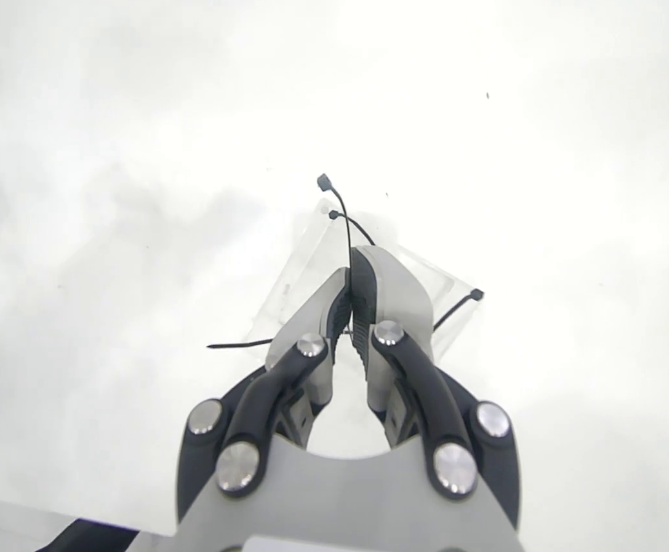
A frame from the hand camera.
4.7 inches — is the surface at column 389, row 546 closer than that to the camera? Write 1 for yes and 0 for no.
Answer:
1
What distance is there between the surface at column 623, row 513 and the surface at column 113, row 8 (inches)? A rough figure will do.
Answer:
approx. 18 inches
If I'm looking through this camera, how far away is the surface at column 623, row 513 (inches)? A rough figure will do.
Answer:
approx. 7 inches
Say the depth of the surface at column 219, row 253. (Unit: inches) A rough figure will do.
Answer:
approx. 8 inches
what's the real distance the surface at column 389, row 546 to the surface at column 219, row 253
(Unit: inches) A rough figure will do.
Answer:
approx. 7 inches
